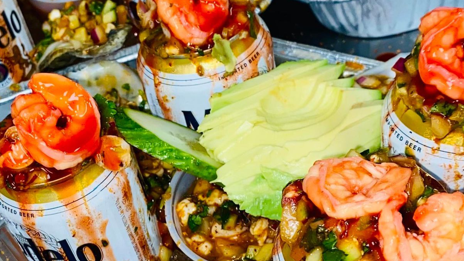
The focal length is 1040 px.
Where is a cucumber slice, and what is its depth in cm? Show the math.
Position in the image: (166, 142)
Edge pixels: (117, 114), (216, 169)
Size in pixels = √((216 − 117)² + (169 − 114)²) = 113 px
Physical size ≈ 4.9 cm
Distance from the camera = focal length × physical size ÷ size in pixels = 1040 × 4.9 ÷ 113 = 45.1 cm
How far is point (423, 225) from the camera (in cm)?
32.4
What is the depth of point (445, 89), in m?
0.36
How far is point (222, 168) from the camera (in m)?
0.44
